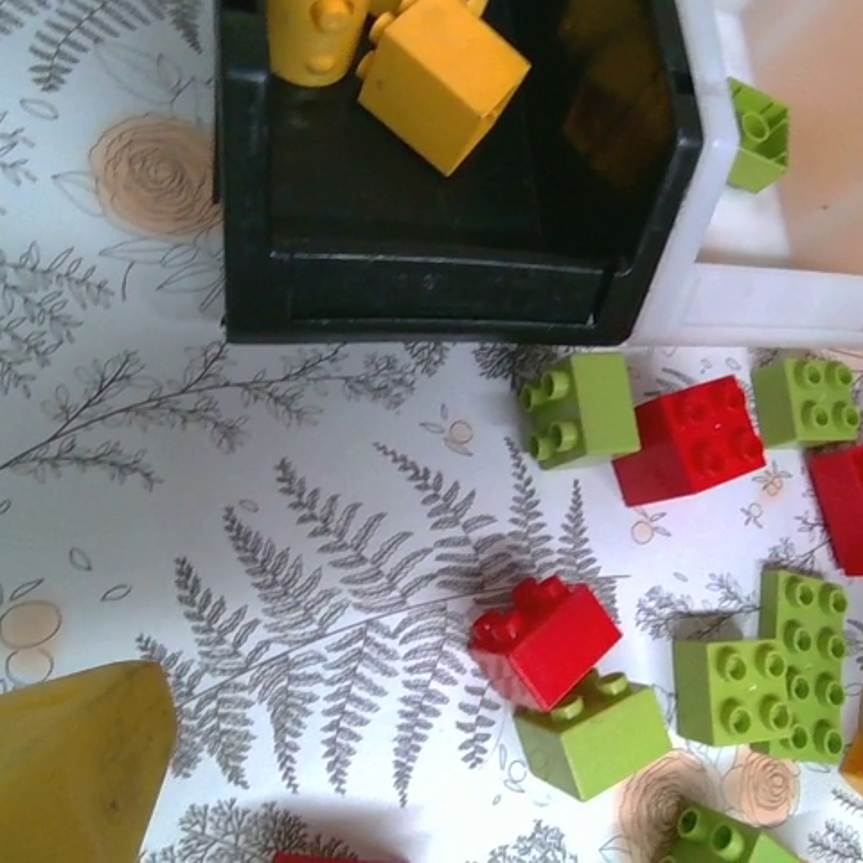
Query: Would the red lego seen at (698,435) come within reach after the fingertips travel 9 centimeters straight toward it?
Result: no
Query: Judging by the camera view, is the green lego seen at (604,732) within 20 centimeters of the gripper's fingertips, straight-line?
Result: yes
